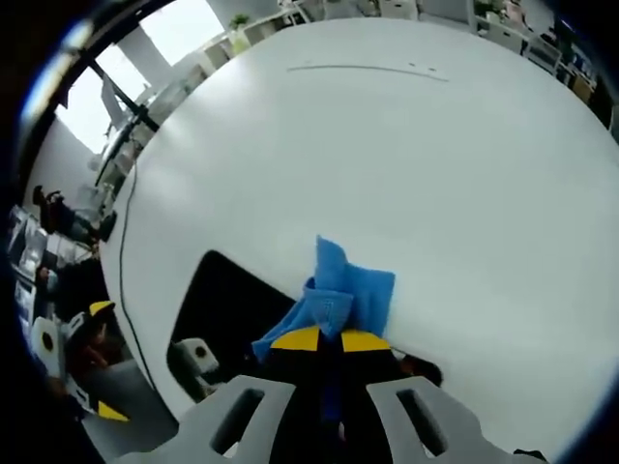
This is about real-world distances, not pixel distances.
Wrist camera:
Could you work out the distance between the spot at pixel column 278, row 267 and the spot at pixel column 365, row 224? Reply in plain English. A straight line from the spot at pixel column 278, row 267 to the spot at pixel column 365, row 224 would be 8 cm long.
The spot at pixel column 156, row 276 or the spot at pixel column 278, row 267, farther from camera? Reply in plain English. Checking the spot at pixel column 156, row 276 against the spot at pixel column 278, row 267, the farther from the camera turns out to be the spot at pixel column 156, row 276.
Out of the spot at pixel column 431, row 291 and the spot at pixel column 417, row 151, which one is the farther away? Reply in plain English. Depth comparison of the spot at pixel column 431, row 291 and the spot at pixel column 417, row 151: the farther is the spot at pixel column 417, row 151.
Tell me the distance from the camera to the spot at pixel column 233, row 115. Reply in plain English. The spot at pixel column 233, row 115 has a depth from the camera of 28 cm.
